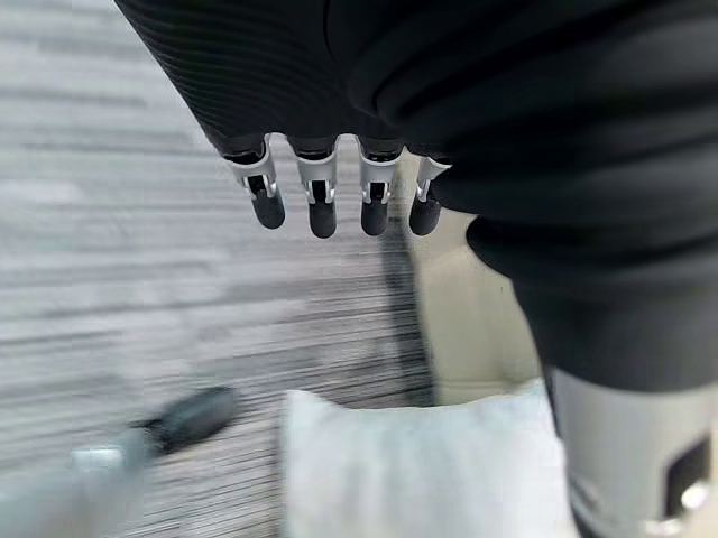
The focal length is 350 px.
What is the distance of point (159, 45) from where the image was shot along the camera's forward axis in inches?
2.64

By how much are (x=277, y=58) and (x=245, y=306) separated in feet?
1.986

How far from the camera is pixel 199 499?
0.540 m

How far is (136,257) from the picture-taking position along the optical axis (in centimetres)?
59.3

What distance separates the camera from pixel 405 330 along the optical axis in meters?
0.741

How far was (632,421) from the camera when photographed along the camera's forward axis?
0.223 ft

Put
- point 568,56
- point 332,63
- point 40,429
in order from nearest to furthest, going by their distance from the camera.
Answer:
1. point 568,56
2. point 332,63
3. point 40,429

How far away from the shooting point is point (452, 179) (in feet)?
0.232

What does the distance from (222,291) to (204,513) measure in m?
0.350

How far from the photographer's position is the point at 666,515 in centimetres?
7.6

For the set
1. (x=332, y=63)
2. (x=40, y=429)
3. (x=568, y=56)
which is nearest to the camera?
(x=568, y=56)

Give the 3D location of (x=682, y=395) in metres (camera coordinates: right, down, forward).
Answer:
(0.056, 0.019, 0.063)

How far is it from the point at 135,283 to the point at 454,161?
0.655 metres

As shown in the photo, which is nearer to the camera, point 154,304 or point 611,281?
point 611,281

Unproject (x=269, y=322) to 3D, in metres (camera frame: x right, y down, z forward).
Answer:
(-0.178, 0.061, 0.643)

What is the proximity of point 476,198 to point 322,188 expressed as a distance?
112 mm

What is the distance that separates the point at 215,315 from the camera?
61.2 cm

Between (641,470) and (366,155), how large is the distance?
0.127m

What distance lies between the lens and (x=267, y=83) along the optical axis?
7.4cm

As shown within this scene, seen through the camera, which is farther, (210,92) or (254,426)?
(254,426)

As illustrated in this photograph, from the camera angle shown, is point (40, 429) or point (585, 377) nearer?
point (585, 377)

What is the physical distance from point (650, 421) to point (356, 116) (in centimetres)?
9.1

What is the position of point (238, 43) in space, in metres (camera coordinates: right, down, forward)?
(-0.023, -0.045, 0.064)
